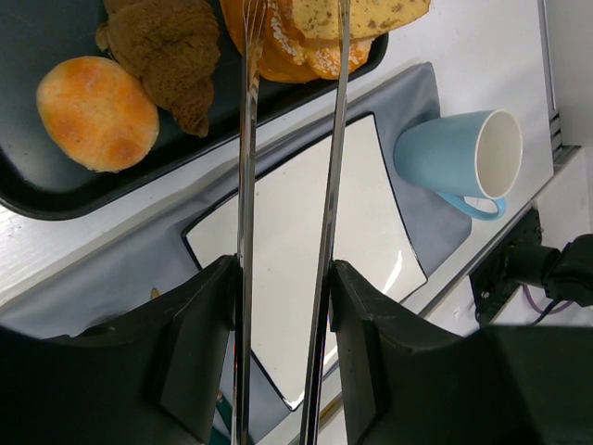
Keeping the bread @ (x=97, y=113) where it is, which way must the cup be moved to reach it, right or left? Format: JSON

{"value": "left"}

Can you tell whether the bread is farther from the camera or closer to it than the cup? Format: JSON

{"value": "closer"}

